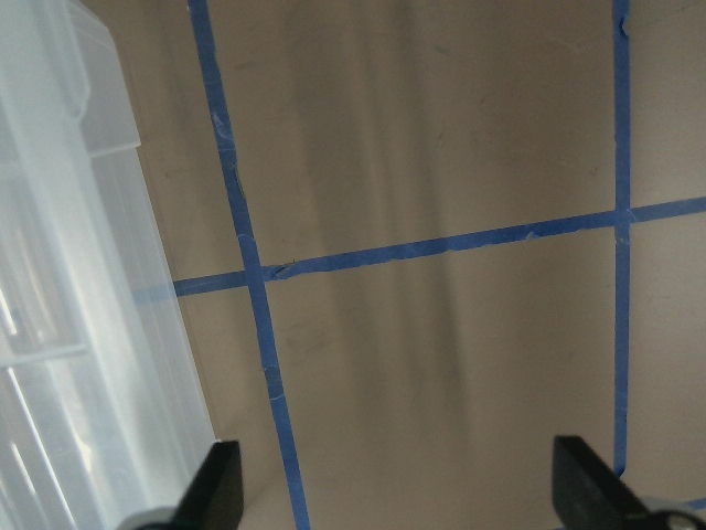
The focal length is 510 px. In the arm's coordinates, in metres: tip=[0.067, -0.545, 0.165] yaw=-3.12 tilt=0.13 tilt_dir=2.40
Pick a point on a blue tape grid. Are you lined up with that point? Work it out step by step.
Blue tape grid: pixel (254, 273)
Going straight down, the gripper lands at: (349, 303)
Error right in the picture: about -0.059 m
Error up in the picture: about 0.023 m
Picture right, in the arm's axes = (cos(yaw), sin(yaw)) = (cos(-3.12), sin(-3.12)) = (-1.000, -0.022)
Picture up, in the arm's axes = (-sin(yaw), cos(yaw)) = (0.022, -1.000)
Move = error right * picture right + error up * picture up = -0.059 * (-1.000, -0.022) + 0.023 * (0.022, -1.000) = (0.060, -0.022) m
New position = tip + move = (0.067, -0.545) + (0.060, -0.022) = (0.127, -0.567) m
Length of the move = sqrt(0.060^2 + (-0.022)^2) = 0.064 m
Lined up (within 0.02 m)? 0.064 >= 0.02, so no
